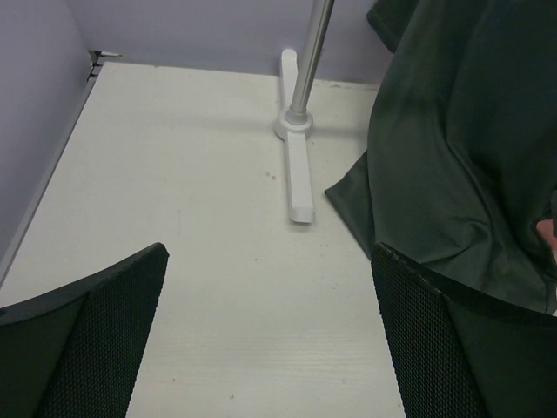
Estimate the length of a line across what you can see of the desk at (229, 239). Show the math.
Actual span ≈ 41.2 cm
Endpoints: (23, 239), (352, 239)
Span in the image = 352 - 23 = 329 px
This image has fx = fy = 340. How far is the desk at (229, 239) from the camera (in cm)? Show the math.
Depth = focal length · actual span / span in the image = 340 · 41.2 / 329 = 42.6 cm
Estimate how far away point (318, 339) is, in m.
0.381
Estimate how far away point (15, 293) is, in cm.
37.3
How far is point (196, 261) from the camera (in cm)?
41.6
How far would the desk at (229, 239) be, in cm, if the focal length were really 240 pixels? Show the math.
Depth = focal length · actual span / span in the image = 240 · 41.2 / 329 = 30.1 cm
